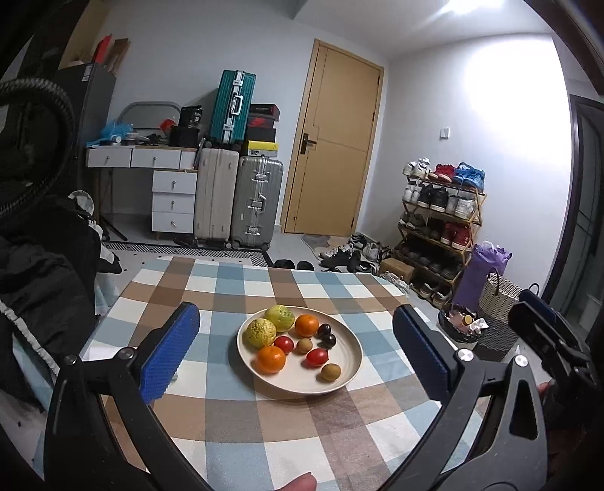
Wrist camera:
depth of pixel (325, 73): 94.1 in.
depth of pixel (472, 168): 57.3 in.
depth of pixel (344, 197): 122.8 in.
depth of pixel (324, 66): 92.2 in.
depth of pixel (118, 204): 78.4 in.
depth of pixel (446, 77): 67.2 in.
